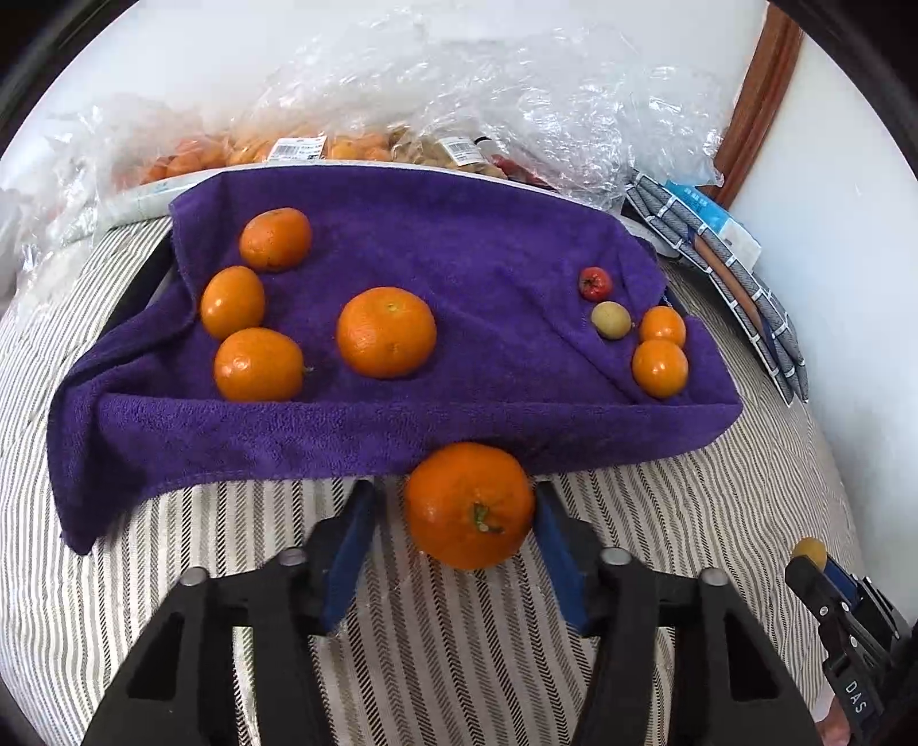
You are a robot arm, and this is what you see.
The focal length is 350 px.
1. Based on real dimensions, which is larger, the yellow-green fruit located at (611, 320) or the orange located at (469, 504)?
orange
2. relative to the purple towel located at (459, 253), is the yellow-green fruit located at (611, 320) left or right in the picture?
right
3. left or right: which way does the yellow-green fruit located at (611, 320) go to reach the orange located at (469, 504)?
left
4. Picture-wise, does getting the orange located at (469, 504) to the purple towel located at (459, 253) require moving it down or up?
up
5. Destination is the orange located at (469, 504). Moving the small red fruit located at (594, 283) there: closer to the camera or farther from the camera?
closer
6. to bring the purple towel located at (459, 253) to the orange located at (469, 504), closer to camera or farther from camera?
closer
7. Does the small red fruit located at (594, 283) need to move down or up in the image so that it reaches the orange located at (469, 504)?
down
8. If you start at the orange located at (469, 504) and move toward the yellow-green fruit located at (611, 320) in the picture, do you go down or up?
up
